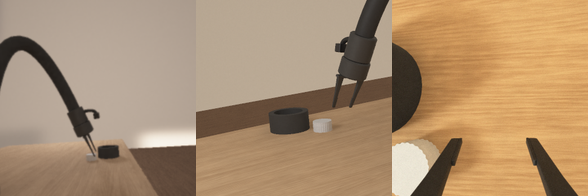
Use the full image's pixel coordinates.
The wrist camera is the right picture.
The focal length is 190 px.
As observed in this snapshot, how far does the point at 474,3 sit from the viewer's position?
19.7 centimetres

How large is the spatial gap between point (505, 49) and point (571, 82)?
7.0 cm

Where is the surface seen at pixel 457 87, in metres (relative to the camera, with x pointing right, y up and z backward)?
(-0.033, 0.011, -0.193)

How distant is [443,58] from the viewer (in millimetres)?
199

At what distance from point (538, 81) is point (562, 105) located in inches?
1.23

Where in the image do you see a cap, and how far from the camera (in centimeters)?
[407,165], 17.0 centimeters

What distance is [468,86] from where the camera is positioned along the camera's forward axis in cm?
19.1

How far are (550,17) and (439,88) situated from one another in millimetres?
132

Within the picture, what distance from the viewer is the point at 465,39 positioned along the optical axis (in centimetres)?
19.6

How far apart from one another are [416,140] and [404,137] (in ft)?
0.08

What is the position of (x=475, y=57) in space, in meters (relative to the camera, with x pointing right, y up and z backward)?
(-0.015, 0.042, -0.192)

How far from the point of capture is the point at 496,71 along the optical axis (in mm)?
186

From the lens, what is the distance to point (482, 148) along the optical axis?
7.20 inches

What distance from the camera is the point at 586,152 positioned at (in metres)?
0.16

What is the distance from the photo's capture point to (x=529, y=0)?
0.610 ft
